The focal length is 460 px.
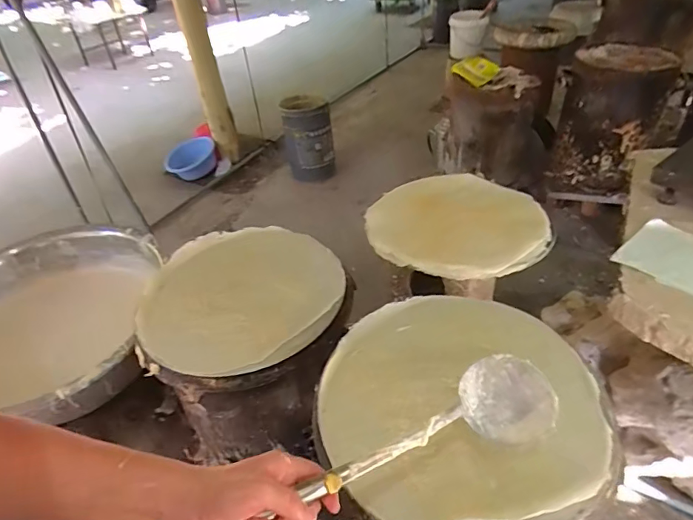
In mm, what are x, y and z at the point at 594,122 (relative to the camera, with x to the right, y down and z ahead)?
(1079, -598, 1984)

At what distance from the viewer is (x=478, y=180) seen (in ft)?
3.735

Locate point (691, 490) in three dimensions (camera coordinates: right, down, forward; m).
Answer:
(0.966, 0.645, 1.273)

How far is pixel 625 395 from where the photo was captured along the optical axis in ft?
3.940

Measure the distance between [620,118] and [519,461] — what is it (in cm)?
187.6

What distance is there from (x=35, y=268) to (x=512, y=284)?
185.2 centimetres

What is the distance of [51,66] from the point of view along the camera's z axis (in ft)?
6.283

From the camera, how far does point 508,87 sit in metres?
2.093

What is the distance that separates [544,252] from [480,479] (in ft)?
1.689

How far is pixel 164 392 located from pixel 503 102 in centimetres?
188.1

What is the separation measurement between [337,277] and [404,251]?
17.2cm

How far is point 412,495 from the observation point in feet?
1.800

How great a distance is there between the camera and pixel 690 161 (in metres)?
1.116

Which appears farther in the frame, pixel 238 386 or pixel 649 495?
pixel 649 495

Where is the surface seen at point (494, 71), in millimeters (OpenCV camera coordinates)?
(777, -991, 2395)

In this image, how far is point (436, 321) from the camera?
76.2cm

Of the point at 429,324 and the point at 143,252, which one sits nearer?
the point at 429,324

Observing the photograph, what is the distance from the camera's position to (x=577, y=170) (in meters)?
2.106

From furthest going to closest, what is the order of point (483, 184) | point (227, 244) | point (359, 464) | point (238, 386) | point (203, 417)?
point (483, 184)
point (227, 244)
point (203, 417)
point (238, 386)
point (359, 464)

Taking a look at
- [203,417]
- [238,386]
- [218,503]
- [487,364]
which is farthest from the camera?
[203,417]

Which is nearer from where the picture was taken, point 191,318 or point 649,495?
point 191,318

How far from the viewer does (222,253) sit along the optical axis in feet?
3.210

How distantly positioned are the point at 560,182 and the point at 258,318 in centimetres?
185.0
